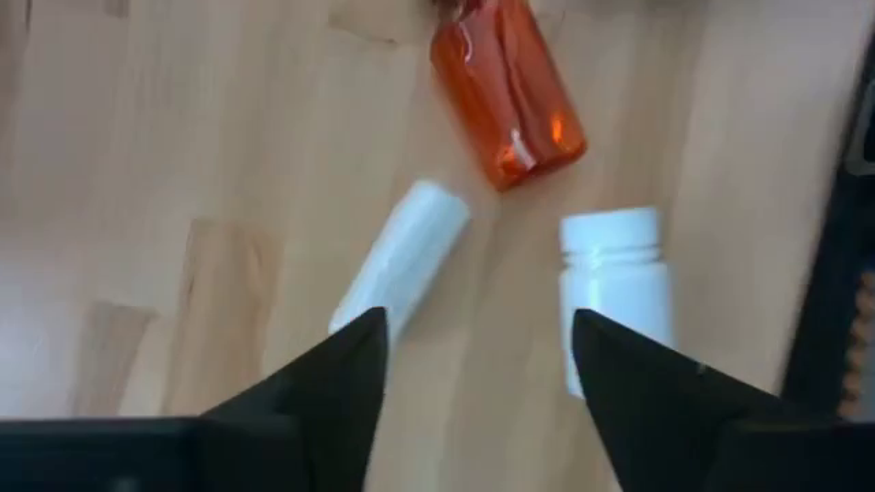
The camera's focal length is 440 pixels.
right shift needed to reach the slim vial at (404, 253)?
Nope.
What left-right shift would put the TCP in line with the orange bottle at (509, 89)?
It's 0.020 meters to the right.
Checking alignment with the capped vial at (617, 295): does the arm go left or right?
The capped vial at (617, 295)? right.
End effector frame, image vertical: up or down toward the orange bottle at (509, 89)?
Up, in the camera frame.
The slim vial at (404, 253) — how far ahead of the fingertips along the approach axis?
0.105 meters more.
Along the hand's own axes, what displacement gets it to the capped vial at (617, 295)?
Shift 0.065 meters to the right, 0.028 meters down and 0.075 meters forward.
